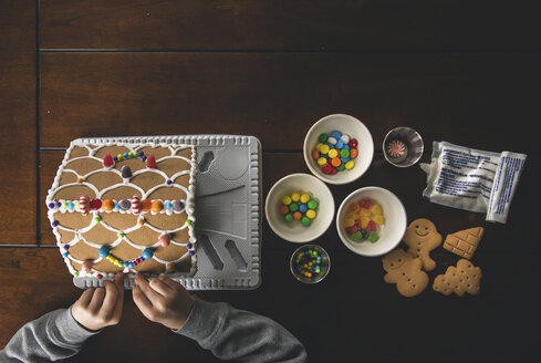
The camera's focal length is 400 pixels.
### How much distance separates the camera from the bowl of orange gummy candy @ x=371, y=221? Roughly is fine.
roughly 557 mm

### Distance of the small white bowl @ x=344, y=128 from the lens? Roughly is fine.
roughly 555 mm

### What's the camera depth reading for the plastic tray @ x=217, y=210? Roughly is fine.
roughly 544 mm

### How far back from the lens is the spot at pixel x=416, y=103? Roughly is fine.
roughly 584 mm

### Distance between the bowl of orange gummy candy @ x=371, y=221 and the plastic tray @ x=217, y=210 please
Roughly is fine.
roughly 214 mm

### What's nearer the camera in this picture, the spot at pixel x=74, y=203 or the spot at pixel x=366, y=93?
the spot at pixel x=74, y=203

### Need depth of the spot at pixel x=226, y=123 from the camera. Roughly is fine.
roughly 582 mm

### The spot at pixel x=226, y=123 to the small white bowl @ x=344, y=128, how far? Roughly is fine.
roughly 170 mm

